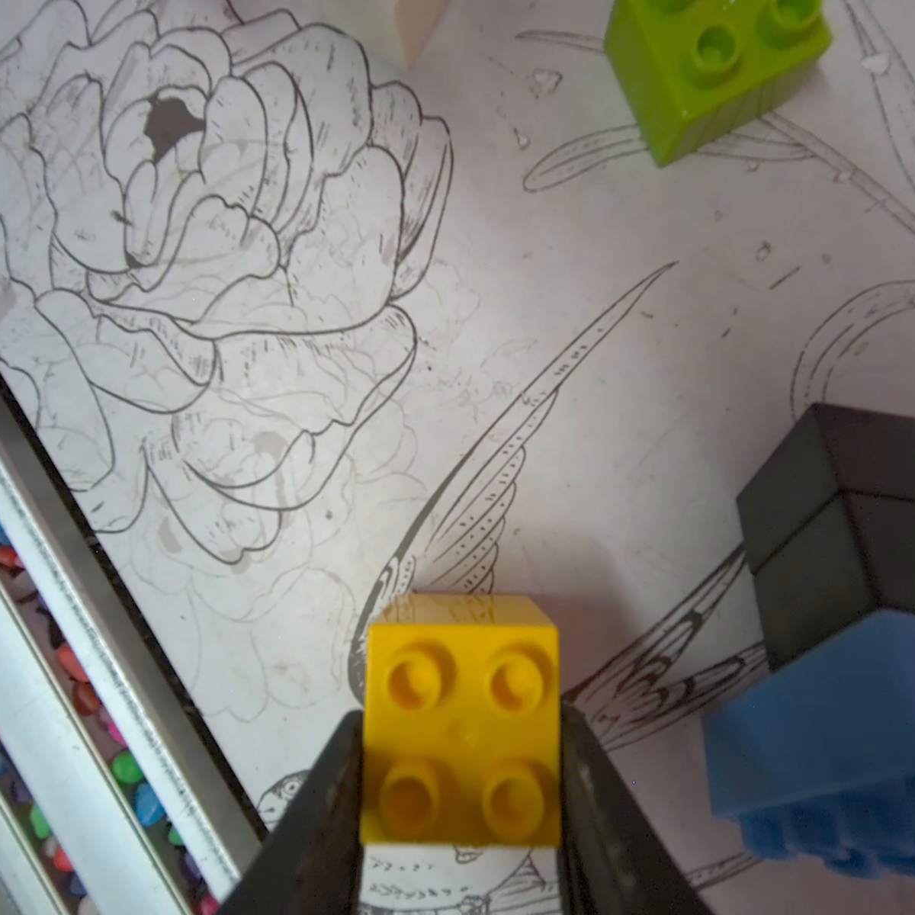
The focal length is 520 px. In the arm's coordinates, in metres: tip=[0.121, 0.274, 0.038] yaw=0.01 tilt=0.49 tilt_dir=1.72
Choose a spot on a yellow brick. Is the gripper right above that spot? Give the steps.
Yellow brick: at (458, 673)
Going straight down, the gripper lands at: (463, 741)
Gap right in the picture ≈ 0.000 m
Gap up in the picture ≈ 0.015 m
Picture right, in the arm's axes = (cos(yaw), sin(yaw)) = (cos(0.01), sin(0.01)) = (1.000, 0.010)
Picture up, in the arm's axes = (-sin(yaw), cos(yaw)) = (-0.010, 1.000)
Move = gap right · picture right + gap up · picture up = 0.000 · (1.000, 0.010) + 0.015 · (-0.010, 1.000) = (0.000, 0.015) m
New position = tip + move = (0.121, 0.274) + (0.000, 0.015) = (0.121, 0.289) m
Length of the move = √(0.000² + 0.015²) = 0.015 m
Lined up (within 0.02 m)? 0.015 < 0.02, so yes
